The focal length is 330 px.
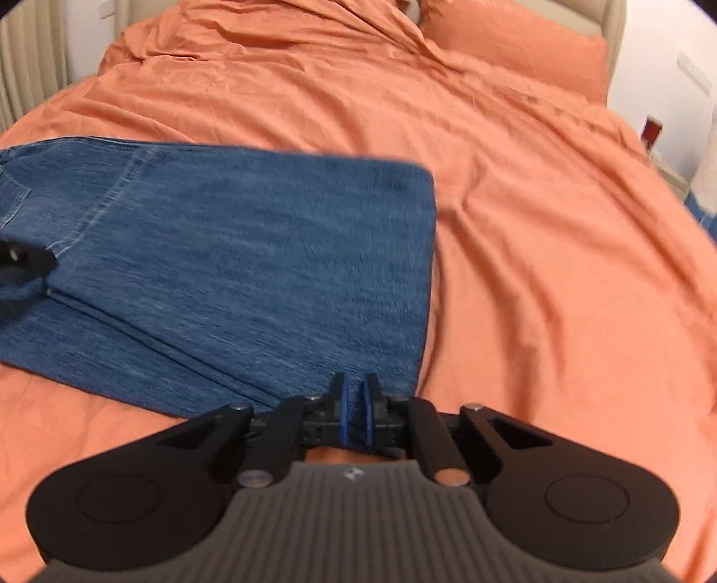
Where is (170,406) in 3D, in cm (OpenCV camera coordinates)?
(-8.9, 5.0, 13.5)

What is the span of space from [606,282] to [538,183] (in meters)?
0.13

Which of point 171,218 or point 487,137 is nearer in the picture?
point 171,218

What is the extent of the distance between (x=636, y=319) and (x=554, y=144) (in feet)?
0.96

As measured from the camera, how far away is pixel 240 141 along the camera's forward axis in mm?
301

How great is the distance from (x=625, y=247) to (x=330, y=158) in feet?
1.00

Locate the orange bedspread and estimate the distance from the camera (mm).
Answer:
(560, 224), 258 mm

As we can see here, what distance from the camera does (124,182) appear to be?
0.793 ft

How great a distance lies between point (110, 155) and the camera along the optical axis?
0.27 m

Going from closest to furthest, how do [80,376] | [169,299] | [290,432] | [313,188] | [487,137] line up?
[290,432] < [80,376] < [169,299] < [313,188] < [487,137]

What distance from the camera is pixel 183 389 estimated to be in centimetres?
14.0

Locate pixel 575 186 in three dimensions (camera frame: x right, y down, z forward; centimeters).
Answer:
(25.0, -13.1, 30.4)

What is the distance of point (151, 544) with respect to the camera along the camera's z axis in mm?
33

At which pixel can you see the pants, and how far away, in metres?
(250,251), 0.202 metres

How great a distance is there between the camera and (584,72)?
618 mm

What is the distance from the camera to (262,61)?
0.52 m

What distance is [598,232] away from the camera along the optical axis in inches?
10.19

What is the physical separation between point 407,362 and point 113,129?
0.48m

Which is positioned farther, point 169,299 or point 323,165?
point 323,165
